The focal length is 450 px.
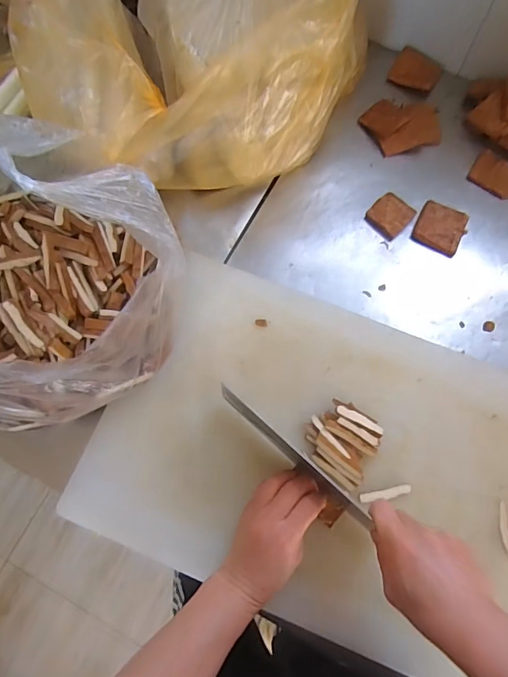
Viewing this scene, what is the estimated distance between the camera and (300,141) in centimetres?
58.3

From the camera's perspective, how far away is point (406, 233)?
612 millimetres

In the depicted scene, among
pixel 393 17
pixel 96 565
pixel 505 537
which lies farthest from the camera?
pixel 96 565

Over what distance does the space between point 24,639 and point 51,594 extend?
11.2 cm

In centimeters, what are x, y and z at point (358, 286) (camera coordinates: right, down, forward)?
(13.7, -6.8, 59.3)

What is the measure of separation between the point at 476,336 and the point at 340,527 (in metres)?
0.29

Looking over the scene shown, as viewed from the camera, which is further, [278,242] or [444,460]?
[278,242]

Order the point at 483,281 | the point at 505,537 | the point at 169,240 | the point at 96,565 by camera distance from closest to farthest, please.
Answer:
the point at 169,240 < the point at 505,537 < the point at 483,281 < the point at 96,565

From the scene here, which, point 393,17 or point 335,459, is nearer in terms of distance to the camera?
point 335,459

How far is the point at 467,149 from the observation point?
2.133 ft

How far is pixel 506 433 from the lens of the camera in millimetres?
526

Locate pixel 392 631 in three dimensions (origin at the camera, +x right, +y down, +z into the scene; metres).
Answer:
(0.142, 0.300, 0.465)

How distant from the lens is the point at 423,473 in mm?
513

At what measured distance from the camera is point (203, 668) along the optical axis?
37.3 cm

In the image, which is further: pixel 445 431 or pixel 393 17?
pixel 393 17

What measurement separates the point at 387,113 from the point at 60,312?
0.52m

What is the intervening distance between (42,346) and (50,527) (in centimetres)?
95.1

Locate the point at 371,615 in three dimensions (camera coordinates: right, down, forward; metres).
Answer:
(0.122, 0.288, 0.471)

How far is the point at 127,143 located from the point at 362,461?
0.44 m

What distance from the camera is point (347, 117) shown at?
2.153 feet

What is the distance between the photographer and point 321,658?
1.651 ft

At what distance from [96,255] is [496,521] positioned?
1.732 feet

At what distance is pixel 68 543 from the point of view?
1202 millimetres
